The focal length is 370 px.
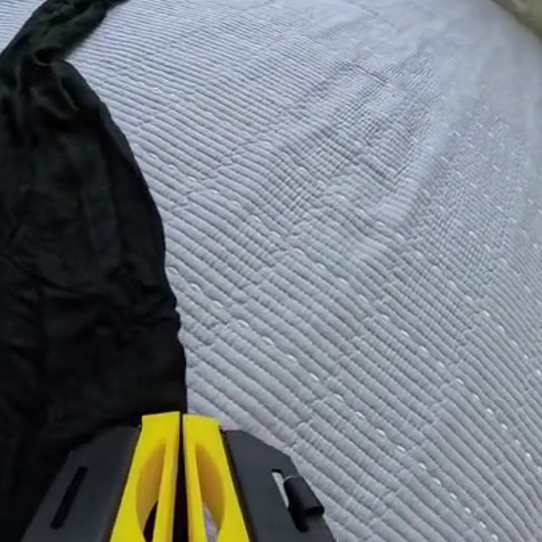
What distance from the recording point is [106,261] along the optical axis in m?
0.213

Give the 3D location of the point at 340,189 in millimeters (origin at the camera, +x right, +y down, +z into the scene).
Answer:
(56, -67, 307)

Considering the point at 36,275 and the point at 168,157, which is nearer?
the point at 36,275

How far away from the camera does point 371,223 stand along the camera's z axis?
29.5cm

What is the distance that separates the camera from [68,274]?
203mm

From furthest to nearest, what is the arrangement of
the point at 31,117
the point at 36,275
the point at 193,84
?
the point at 193,84
the point at 31,117
the point at 36,275

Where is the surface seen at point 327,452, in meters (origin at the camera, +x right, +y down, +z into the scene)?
(0.037, 0.102, 0.199)

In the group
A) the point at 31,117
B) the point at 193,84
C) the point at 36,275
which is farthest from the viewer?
the point at 193,84

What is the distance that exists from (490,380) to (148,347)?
0.250 m

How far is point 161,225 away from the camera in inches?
9.59

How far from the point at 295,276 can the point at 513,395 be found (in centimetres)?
19.7

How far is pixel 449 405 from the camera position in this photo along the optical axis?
23.7cm

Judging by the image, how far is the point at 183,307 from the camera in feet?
0.723

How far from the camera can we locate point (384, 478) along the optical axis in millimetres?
200

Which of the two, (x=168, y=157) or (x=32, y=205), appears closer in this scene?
(x=32, y=205)

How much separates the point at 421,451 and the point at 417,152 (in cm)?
27.6

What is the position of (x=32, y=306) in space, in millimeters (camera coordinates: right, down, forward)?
(-138, 12, 189)

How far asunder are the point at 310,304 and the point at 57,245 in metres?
0.164

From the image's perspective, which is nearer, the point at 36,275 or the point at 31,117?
the point at 36,275

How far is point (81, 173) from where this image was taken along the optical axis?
9.48 inches

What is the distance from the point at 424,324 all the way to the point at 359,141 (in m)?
0.174

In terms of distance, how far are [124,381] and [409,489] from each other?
0.188 m

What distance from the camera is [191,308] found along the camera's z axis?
0.221m
